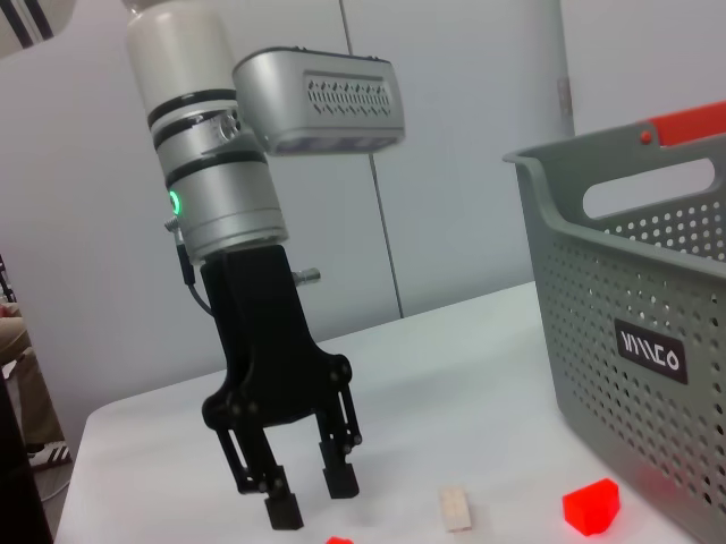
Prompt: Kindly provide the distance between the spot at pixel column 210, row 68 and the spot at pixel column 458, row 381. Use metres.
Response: 0.344

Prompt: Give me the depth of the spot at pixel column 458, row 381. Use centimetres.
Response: 60.3

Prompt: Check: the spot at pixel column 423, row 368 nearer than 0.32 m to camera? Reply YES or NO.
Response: NO

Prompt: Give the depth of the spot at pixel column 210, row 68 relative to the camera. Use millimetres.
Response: 385

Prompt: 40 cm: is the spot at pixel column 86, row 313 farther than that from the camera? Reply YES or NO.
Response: YES

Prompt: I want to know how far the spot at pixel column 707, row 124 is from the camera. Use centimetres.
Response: 52.1

